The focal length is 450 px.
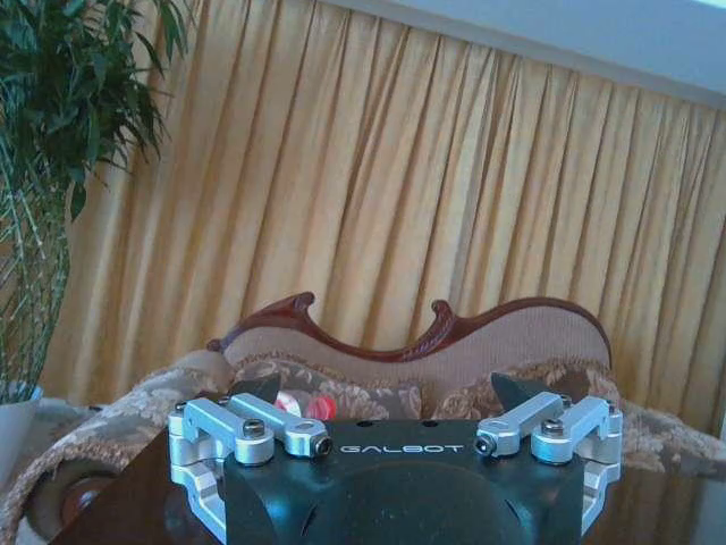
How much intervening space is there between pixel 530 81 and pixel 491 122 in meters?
0.318

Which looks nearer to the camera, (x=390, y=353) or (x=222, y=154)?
(x=390, y=353)

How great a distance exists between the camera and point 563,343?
1.853 meters

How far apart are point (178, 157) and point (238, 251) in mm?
557

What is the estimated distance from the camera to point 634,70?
7.577ft

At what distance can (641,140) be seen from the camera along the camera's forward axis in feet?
8.305

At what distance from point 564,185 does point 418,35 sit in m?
1.142

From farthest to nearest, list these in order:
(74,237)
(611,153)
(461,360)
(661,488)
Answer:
(611,153) → (74,237) → (461,360) → (661,488)

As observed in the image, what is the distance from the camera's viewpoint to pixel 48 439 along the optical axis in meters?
1.972

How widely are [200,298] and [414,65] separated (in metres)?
1.659

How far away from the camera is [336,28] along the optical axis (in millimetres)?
2315

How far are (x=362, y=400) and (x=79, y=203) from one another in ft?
4.417

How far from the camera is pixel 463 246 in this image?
239.9cm

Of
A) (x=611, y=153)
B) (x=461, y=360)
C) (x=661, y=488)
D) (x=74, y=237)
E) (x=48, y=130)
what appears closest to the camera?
(x=661, y=488)

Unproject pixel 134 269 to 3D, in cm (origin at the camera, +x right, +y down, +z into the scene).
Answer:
(-114.9, -4.2, 222.2)

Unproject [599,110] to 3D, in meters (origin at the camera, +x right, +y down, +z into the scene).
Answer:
(1.322, -0.942, 2.500)

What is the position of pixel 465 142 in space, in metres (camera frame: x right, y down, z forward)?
(0.539, -0.723, 2.383)

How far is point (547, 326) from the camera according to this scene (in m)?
1.875

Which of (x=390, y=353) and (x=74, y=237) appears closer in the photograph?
(x=390, y=353)

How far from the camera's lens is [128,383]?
7.244 ft

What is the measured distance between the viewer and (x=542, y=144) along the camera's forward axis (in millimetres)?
2473

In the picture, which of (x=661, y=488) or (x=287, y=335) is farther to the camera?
(x=287, y=335)

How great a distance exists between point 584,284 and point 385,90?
60.47 inches
